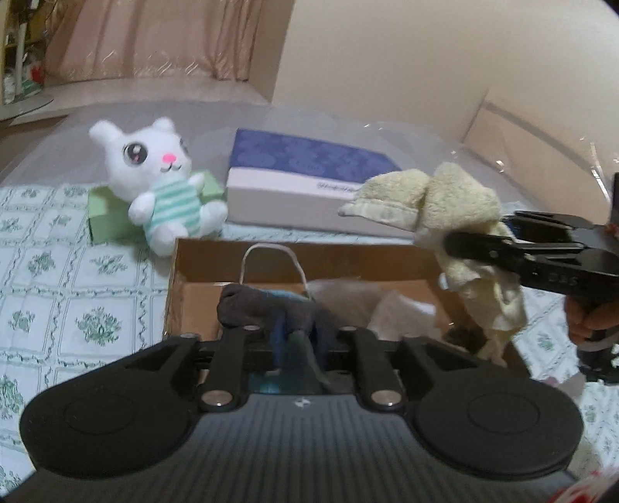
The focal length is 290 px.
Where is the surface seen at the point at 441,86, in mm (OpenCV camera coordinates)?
(751, -853, 1251)

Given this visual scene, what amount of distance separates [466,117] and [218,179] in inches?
64.30

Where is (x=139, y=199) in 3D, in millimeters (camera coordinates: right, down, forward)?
(-171, -48, 266)

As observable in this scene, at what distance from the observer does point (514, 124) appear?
3.943ft

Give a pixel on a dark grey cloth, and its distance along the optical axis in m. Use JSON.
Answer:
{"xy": [252, 309], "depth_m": 0.148}

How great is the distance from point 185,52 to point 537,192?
2158 mm

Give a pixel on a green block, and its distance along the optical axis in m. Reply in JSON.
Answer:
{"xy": [104, 216], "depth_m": 0.289}

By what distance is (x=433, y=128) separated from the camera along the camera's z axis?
4.627 ft

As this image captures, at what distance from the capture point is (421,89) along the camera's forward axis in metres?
1.236

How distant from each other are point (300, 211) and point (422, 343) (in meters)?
0.333

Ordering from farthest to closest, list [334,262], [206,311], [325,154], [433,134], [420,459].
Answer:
[433,134]
[325,154]
[334,262]
[206,311]
[420,459]

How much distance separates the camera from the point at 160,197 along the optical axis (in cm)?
28.0

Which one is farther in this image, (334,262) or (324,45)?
(324,45)

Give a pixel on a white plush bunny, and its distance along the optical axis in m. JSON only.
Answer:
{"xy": [154, 181], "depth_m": 0.275}

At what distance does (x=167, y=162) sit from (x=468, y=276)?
30.9 cm

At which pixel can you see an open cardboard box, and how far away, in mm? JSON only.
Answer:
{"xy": [293, 261], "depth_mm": 305}

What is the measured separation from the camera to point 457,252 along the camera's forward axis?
18.4cm

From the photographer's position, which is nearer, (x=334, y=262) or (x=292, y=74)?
(x=334, y=262)

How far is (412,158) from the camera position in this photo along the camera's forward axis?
864 millimetres

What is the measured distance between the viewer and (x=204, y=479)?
0.113 ft

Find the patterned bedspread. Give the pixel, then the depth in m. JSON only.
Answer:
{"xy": [77, 293], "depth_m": 0.238}

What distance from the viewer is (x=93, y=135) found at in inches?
9.82

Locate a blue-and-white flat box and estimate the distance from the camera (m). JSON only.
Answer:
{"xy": [305, 181], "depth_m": 0.420}
